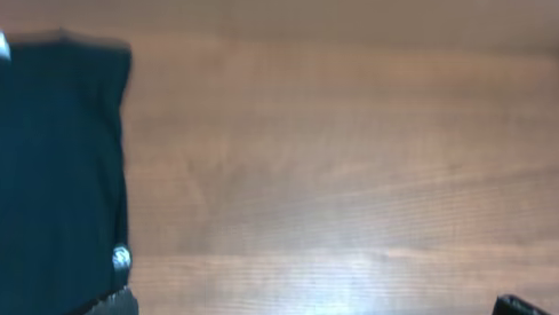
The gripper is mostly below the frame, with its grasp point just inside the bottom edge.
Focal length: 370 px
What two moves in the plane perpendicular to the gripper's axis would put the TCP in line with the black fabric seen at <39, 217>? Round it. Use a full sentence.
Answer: Move the gripper 0.29 metres to the left and 0.13 metres down.
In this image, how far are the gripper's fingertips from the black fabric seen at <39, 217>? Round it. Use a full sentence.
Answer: The gap from the gripper tips to the black fabric seen at <39, 217> is around 0.41 metres.
